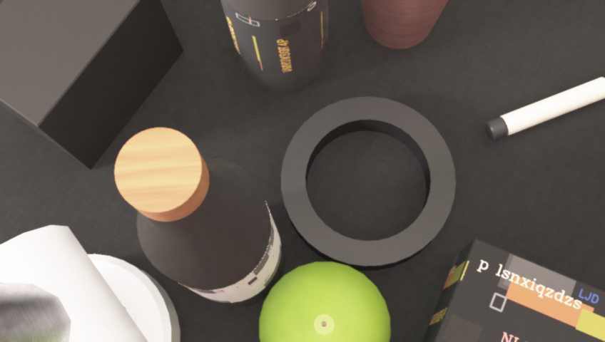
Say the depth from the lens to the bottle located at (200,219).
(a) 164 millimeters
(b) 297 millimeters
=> b
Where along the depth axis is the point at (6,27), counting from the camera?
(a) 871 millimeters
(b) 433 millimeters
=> b
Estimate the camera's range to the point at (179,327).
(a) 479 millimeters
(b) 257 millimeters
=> a
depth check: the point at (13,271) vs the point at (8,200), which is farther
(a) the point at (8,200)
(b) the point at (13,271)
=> a
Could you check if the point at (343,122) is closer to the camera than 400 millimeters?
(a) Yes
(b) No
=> b
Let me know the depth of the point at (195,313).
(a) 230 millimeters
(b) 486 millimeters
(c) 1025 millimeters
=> b
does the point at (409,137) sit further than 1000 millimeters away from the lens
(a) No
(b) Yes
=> a
